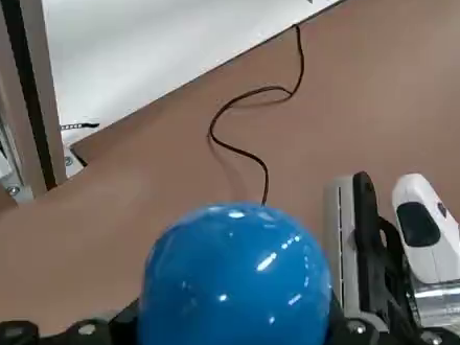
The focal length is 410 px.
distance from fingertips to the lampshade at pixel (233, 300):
58 mm
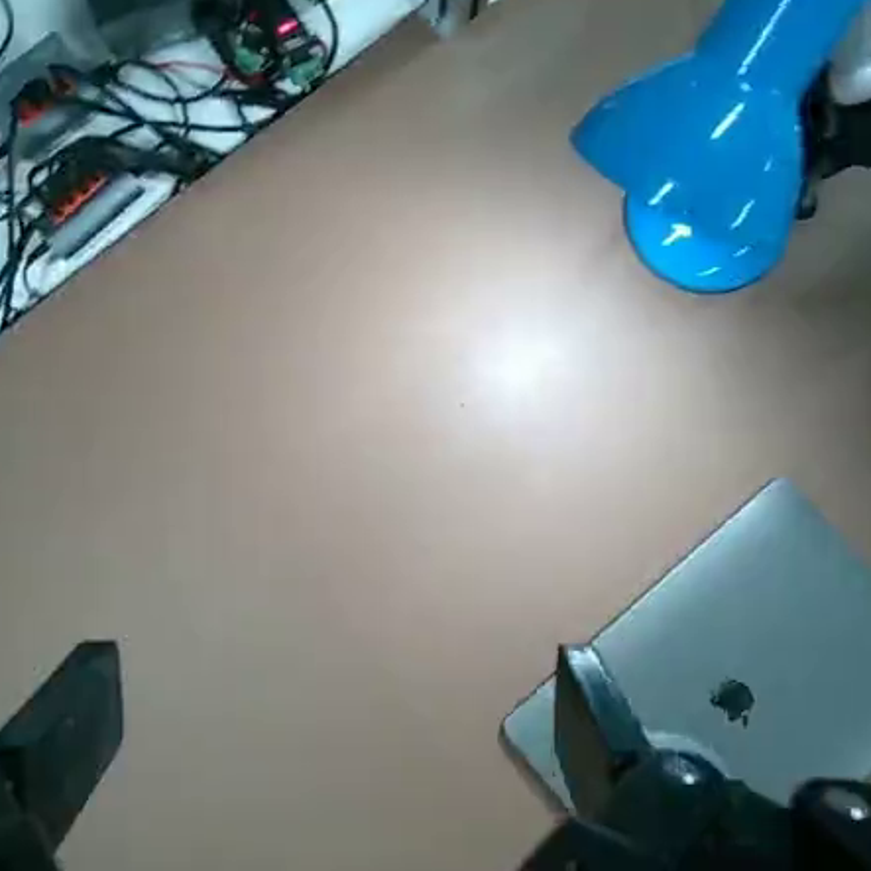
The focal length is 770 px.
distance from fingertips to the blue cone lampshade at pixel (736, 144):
287 mm
